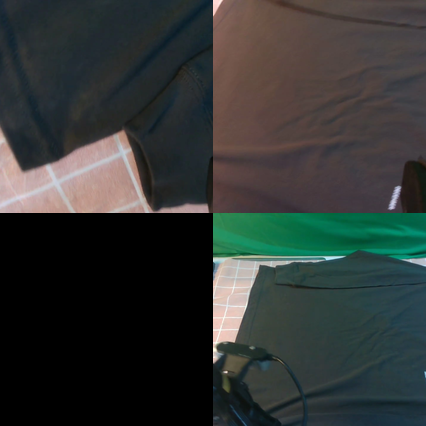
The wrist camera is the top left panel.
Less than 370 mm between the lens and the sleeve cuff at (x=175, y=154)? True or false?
True
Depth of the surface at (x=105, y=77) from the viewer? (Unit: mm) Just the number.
168
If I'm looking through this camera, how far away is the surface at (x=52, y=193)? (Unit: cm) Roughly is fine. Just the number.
19
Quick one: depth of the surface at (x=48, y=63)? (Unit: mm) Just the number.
163
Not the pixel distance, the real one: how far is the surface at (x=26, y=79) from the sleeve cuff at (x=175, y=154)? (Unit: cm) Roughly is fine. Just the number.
11
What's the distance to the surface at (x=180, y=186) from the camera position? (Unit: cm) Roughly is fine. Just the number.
19
